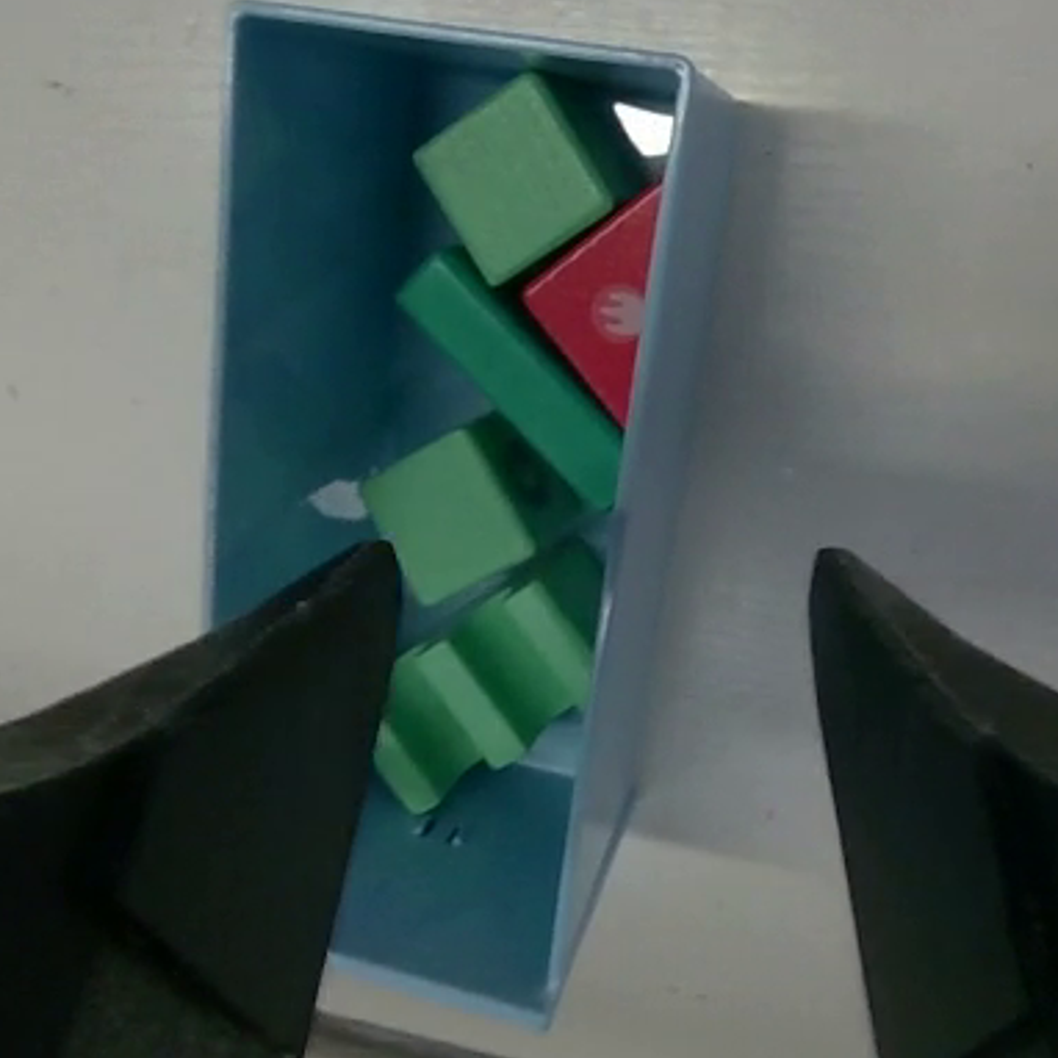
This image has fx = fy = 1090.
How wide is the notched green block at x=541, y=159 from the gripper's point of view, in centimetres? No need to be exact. 3 centimetres
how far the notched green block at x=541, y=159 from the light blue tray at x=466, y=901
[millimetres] 148 millimetres
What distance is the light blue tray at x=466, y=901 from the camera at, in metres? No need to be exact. 0.22 metres
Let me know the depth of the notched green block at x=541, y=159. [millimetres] 199 millimetres
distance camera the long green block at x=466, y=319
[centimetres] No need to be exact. 21 centimetres
